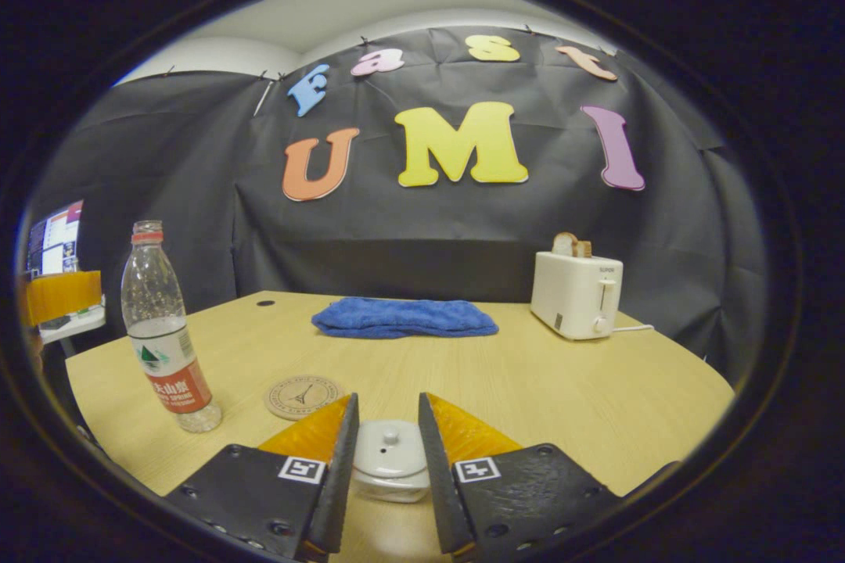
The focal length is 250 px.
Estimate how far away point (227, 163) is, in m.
0.808
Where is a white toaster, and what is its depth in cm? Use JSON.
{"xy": [577, 294], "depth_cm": 35.2}
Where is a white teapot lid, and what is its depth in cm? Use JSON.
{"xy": [390, 453], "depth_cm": 9.0}
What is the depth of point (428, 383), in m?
0.298
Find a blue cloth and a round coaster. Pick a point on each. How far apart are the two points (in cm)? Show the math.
Blue cloth: at (404, 317), depth ≈ 48.8 cm
Round coaster: at (303, 396), depth ≈ 25.3 cm
Offset across the image ≈ 14.8 cm
Depth offset = 48.8 - 25.3 = 23.5 cm
Total distance = √(offset across the image² + depth offset²) = √(14.8² + 23.5²) = 27.8 cm
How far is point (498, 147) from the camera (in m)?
0.547
